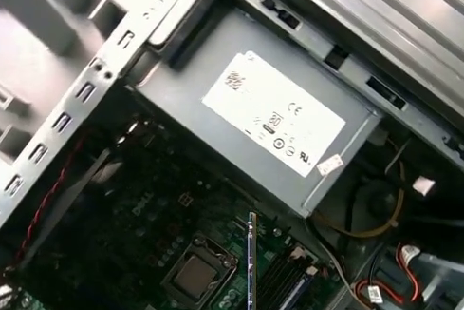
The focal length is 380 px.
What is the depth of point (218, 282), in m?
0.362
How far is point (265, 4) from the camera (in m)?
0.217
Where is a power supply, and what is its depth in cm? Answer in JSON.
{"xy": [273, 122], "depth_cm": 22.8}
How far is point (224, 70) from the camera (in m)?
0.227
